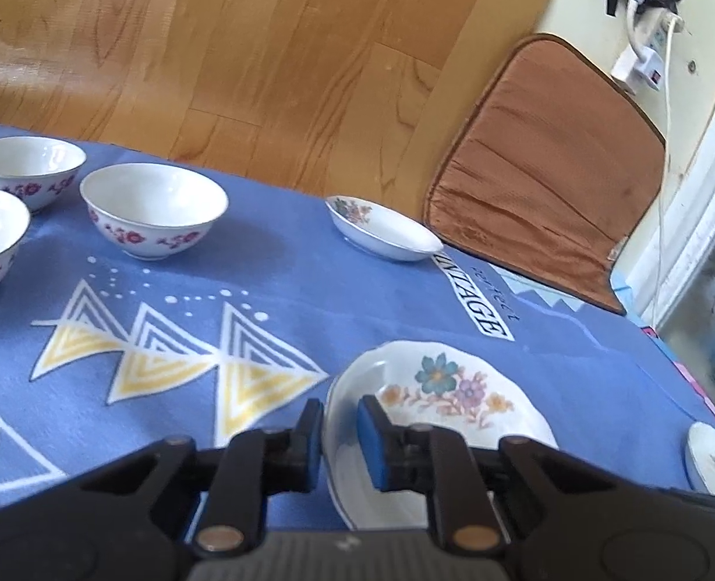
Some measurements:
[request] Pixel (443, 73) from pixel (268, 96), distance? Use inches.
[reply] 8.3 in or so.
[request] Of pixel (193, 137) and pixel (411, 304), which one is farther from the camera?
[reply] That would be pixel (193, 137).
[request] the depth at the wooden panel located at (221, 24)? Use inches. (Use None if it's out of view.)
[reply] Roughly 15.9 in from the viewpoint.
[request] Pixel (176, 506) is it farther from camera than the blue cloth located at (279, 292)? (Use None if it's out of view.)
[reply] No.
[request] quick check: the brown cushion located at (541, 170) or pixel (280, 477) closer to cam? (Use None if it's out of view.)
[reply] Pixel (280, 477).
